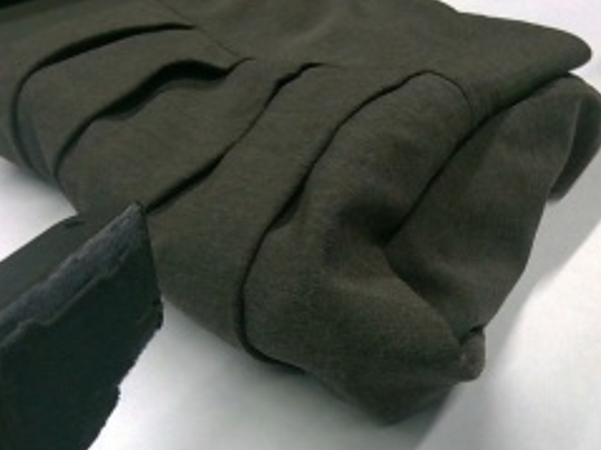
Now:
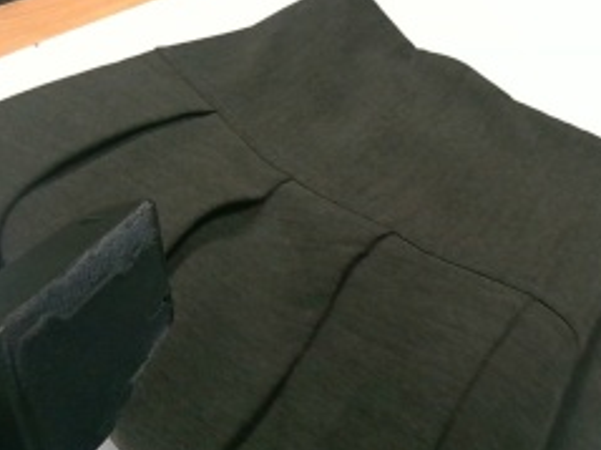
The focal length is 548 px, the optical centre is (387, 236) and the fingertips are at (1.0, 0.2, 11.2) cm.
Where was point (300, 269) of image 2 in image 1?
[245, 99]
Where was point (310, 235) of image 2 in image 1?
[258, 80]
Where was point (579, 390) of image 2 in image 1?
[481, 152]
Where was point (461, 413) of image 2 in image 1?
[346, 124]
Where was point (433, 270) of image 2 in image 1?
[347, 72]
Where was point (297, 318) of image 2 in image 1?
[238, 123]
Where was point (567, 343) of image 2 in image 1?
[454, 96]
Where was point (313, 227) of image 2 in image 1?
[261, 76]
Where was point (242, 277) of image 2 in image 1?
[201, 111]
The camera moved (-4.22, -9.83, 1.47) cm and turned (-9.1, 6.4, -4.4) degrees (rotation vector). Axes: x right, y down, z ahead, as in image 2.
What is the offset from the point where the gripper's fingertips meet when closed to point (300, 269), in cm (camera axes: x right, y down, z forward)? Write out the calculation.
In image 1: (245, 99)
Lens distortion: small
Corrected for the turn = (245, 99) rotated by (9.1, -6.4, 4.4) degrees = (183, -20)
Parallax in y = -20 - 269 = -289 px
Pixels from centre = -20 - 236 = -256 px
Depth = (focal length · move down - pixels from centre · move ahead) / parallax = (548 · (-9.83) - (-256) · 1.47) / (-289) = (-5386.84 - (-376.32)) / (-289) = -5010.52 / (-289) = 17.3 cm
Right of the camera = (x - centre x) · depth / focal length = (300 - 387) · 17.3 / 548 = -2.7 cm
Down from the camera = (y - centre y) · depth / focal length = (269 - 236) · 17.3 / 548 = 1.0 cm
Offset = (right, down, depth) - fingertips = (-2.7, 1.0, 17.3) - (1.0, 0.2, 11.2) = (-3.7, 0.8, 6.1) cm
Is that point where the fingertips would close? no
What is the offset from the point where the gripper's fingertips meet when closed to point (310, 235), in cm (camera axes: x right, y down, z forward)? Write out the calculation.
In image 1: (258, 80)
Lens distortion: small
Corrected for the turn = (258, 80) rotated by (9.1, -6.4, 4.4) degrees = (198, -40)
Parallax in y = -40 - 235 = -275 px
Pixels from centre = -40 - 236 = -276 px
Depth = (focal length · move down - pixels from centre · move ahead) / parallax = (548 · (-9.83) - (-276) · 1.47) / (-275) = (-5386.84 - (-405.72)) / (-275) = -4981.12 / (-275) = 18.1 cm
Right of the camera = (x - centre x) · depth / focal length = (310 - 387) · 18.1 / 548 = -2.5 cm
Down from the camera = (y - centre y) · depth / focal length = (235 - 236) · 18.1 / 548 = 0.0 cm
Offset = (right, down, depth) - fingertips = (-2.5, 0.0, 18.1) - (1.0, 0.2, 11.2) = (-3.5, -0.2, 6.9) cm
Is that point where the fingertips would close? no
